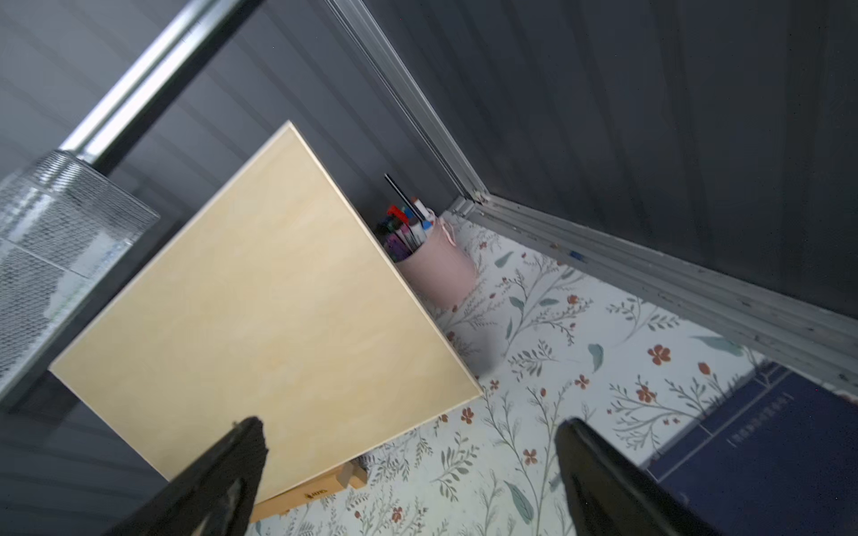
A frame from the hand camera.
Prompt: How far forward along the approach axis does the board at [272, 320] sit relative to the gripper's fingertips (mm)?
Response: 188

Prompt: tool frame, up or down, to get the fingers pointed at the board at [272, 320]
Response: down

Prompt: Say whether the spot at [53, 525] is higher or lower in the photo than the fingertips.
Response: lower

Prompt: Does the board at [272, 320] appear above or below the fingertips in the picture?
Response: above

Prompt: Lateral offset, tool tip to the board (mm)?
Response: left: 149

